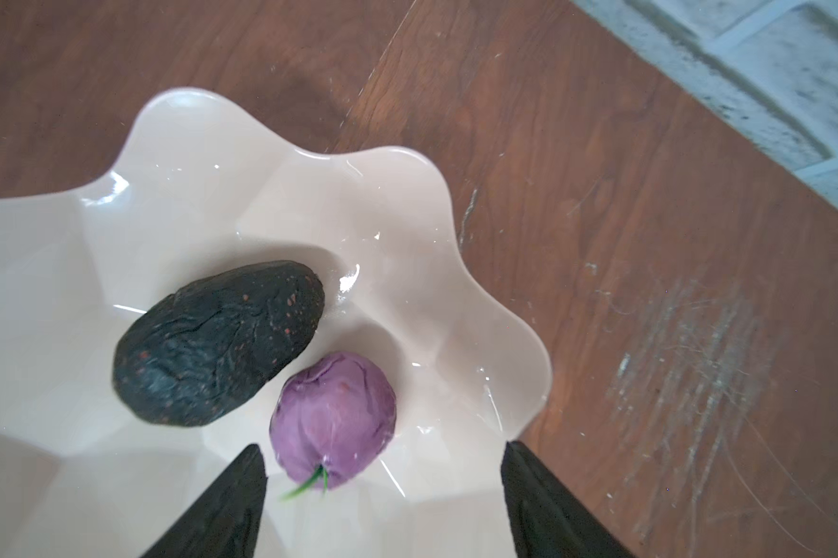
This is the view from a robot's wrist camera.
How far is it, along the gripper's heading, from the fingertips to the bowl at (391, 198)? I'd say 9 centimeters.
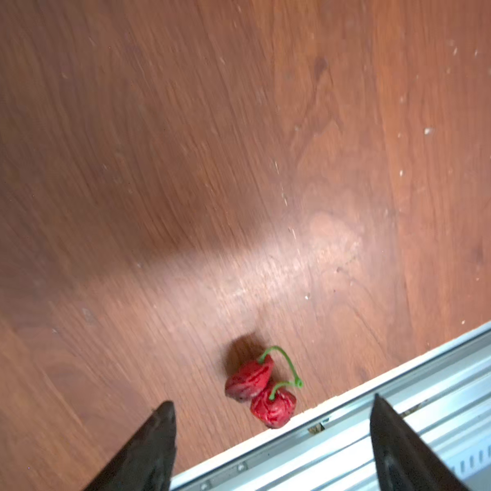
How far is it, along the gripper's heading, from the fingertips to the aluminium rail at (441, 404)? I'd say 10 centimeters.
